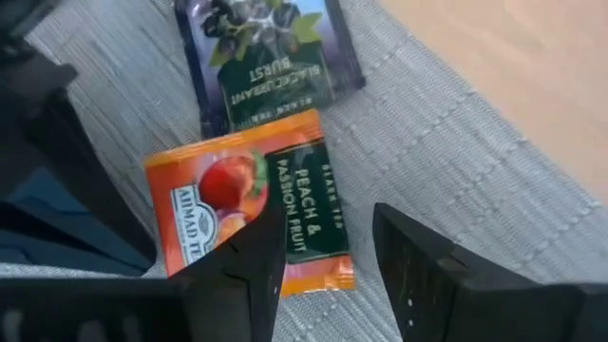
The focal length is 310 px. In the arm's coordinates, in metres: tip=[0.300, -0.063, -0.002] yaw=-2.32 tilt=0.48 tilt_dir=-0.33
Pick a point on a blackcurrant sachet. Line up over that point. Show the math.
Blackcurrant sachet: at (266, 57)
Where the gripper would land: (334, 222)
Offset right in the picture ≈ -0.026 m
Offset up in the picture ≈ 0.063 m
Picture right, in the arm's axes = (cos(yaw), sin(yaw)) = (cos(-2.32), sin(-2.32)) = (-0.681, -0.732)
Picture up, in the arm's axes = (-sin(yaw), cos(yaw)) = (0.732, -0.681)
Move = offset right × picture right + offset up × picture up = -0.026 × (-0.681, -0.732) + 0.063 × (0.732, -0.681) = (0.064, -0.024) m
Target = tip + move = (0.300, -0.063) + (0.064, -0.024) = (0.364, -0.087) m
Distance to move = √(0.064² + (-0.024)²) = 0.068 m
Lined up already (within 0.02 m)? 0.068 ≥ 0.02, so no
